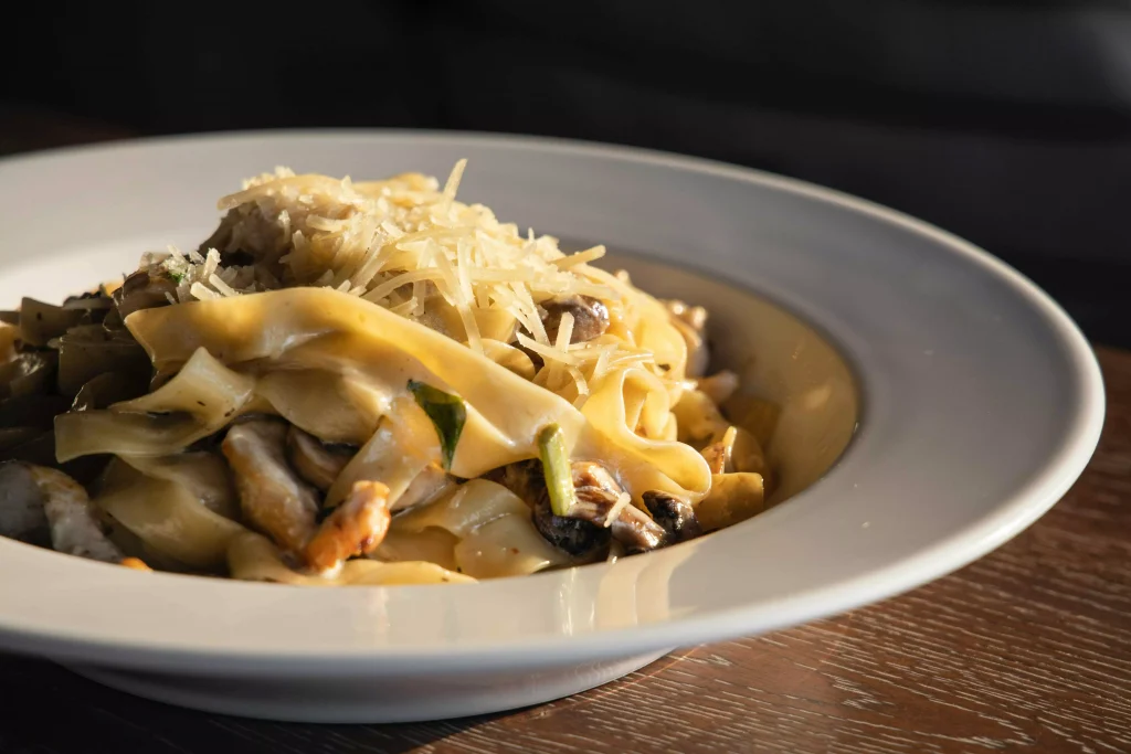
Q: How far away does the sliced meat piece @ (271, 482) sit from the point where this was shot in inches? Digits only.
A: 12.1
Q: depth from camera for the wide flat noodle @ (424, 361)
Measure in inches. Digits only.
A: 12.8
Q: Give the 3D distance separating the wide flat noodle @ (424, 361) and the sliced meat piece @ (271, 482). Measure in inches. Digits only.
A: 1.5
